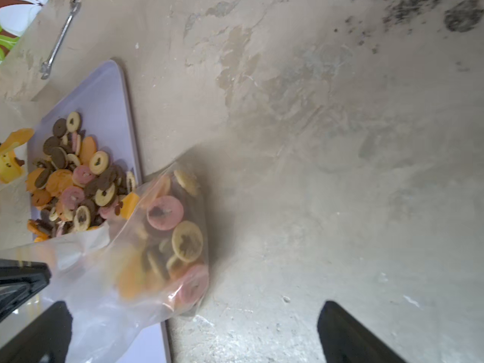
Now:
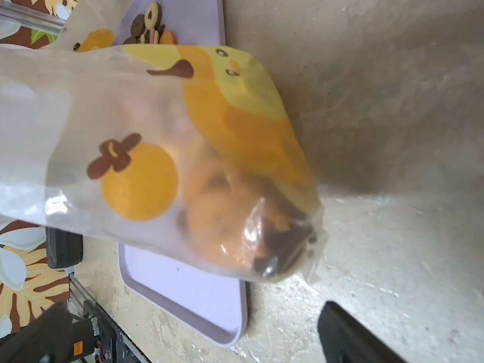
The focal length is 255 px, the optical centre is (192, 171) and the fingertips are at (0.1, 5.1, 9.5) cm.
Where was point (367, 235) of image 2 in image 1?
[233, 278]
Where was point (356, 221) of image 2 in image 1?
[227, 269]
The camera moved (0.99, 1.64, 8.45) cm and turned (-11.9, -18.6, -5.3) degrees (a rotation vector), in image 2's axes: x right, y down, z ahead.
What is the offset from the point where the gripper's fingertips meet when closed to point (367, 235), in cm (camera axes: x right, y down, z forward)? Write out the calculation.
Same point in image 1: (233, 278)
Lens distortion: small
With the camera's turn undone = (233, 278) rotated by (11.9, 18.6, 5.3) degrees = (311, 235)
Disparity in x = 311 - 367 = -56 px
Pixels from centre = 311 - 192 = 119 px
Depth = (focal length * move right - pixels from centre * move ahead) / disparity = (255 * 0.99 - 119 * 8.45) / (-56) = (252.45 - 1005.55) / (-56) = -753.1 / (-56) = 13.4 cm
Right of the camera ≈ 9.1 cm
Down from the camera ≈ 3.2 cm
Offset = (right, down, depth) - fingertips = (9.1, 3.2, 13.4) - (0.1, 5.1, 9.5) = (9.0, -1.9, 3.9) cm
Would the fingertips close on that exact spot? no
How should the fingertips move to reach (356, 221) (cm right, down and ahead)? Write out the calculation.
Same point in image 1: (227, 269)
Lens distortion: small
With the camera's turn undone = (227, 269) rotated by (11.9, 18.6, 5.3) degrees = (306, 225)
Disparity in x = 306 - 356 = -50 px
Pixels from centre = 306 - 192 = 114 px
Depth = (focal length * move right - pixels from centre * move ahead) / disparity = (255 * 0.99 - 114 * 8.45) / (-50) = (252.45 - 963.3) / (-50) = -710.85 / (-50) = 14.2 cm
Right of the camera ≈ 9.1 cm
Down from the camera ≈ 2.6 cm
Offset = (right, down, depth) - fingertips = (9.1, 2.6, 14.2) - (0.1, 5.1, 9.5) = (9.0, -2.5, 4.7) cm
Would the fingertips close on that exact spot? no
